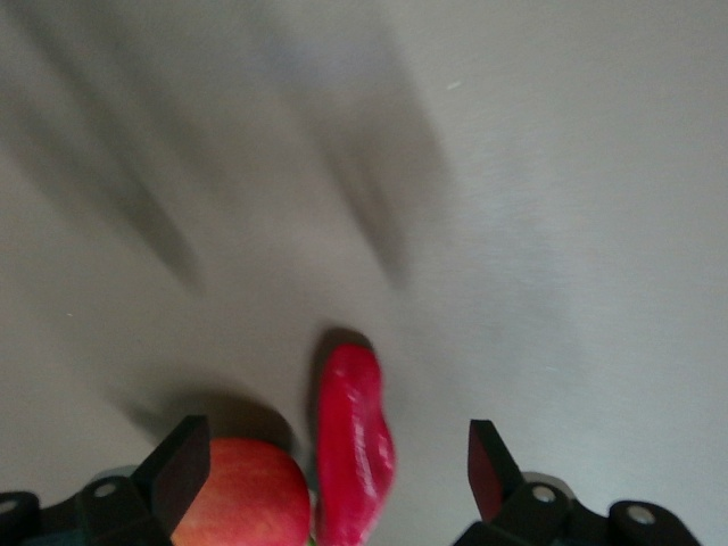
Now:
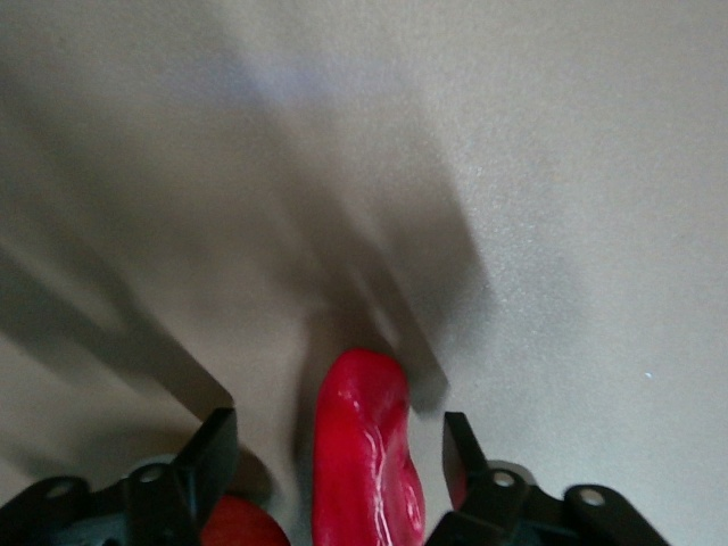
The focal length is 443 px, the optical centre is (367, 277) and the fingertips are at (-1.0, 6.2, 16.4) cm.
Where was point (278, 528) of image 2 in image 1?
[297, 468]
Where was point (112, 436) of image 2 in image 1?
[186, 393]
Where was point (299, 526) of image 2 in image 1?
[311, 469]
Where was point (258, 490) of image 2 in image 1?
[283, 441]
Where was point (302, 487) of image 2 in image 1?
[313, 440]
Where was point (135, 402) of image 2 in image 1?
[203, 369]
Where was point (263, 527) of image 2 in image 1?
[286, 467]
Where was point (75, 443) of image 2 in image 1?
[161, 398]
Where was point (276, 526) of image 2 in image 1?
[296, 466]
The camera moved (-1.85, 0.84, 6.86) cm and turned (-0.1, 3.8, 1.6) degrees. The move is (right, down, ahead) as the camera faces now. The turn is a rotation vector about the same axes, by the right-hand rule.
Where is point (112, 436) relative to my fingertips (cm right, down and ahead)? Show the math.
Match in image 1: (186, 393)
Lens distortion: small
Corrected for the turn = (186, 393) rotated by (0.1, -3.8, -1.6) degrees = (154, 401)
Disparity in x = 154 - 112 = 42 px
Pixels from centre = 154 - 367 = -213 px
Depth = (focal length × move right - pixels from centre × move ahead) / disparity = (443 × (-1.85) - (-213) × 6.86) / 42 = (-819.55 - (-1461.18)) / 42 = 641.63 / 42 = 15.3 cm
Right of the camera ≈ -9.0 cm
Down from the camera ≈ 5.5 cm
From the fingertips = (right, down, depth) - fingertips = (-9.0, 5.5, 15.3) - (-1.0, 6.2, 16.4) = (-8.0, -0.7, -1.1) cm
Between the fingers? no
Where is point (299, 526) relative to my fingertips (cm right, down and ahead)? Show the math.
Match in image 1: (311, 469)
Lens distortion: small
Corrected for the turn = (311, 469) rotated by (0.1, -3.8, -1.6) degrees = (286, 472)
Disparity in y = 472 - 526 = -54 px
Pixels from centre = 472 - 277 = 195 px
Depth = (focal length × move down - pixels from centre × move ahead) / disparity = (443 × 0.84 - 195 × 6.86) / (-54) = (372.12 - 1337.7) / (-54) = -965.58 / (-54) = 17.9 cm
Right of the camera = (x - centre x) × depth / focal length = (299 - 367) × 17.9 / 443 = -2.7 cm
Down from the camera = (y - centre y) × depth / focal length = (526 - 277) × 17.9 / 443 = 10.1 cm
From the fingertips = (right, down, depth) - fingertips = (-2.7, 10.1, 17.9) - (-1.0, 6.2, 16.4) = (-1.7, 3.9, 1.5) cm
Between the fingers? no
